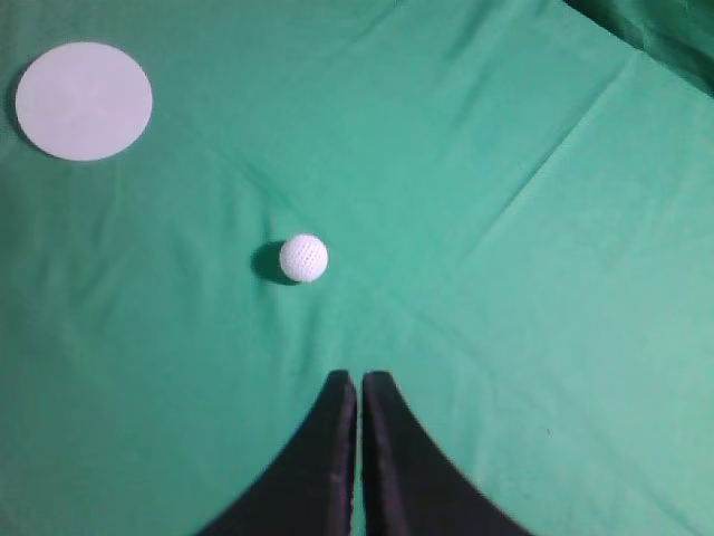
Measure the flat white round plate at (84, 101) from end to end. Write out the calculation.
Actual size ≈ 12.9 cm
Edges: (15, 101), (153, 101)
Apparent size = 153 - 15 = 138 px
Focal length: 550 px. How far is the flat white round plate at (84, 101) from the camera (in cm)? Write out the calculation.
Depth = focal length · actual size / apparent size = 550 · 12.9 / 138 = 51.4 cm
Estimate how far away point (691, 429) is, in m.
0.44
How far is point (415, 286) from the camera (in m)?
0.48
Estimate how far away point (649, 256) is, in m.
0.49
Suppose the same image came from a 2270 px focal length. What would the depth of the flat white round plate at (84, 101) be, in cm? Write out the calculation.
Depth = focal length · actual size / apparent size = 2270 · 12.9 / 138 = 212.2 cm
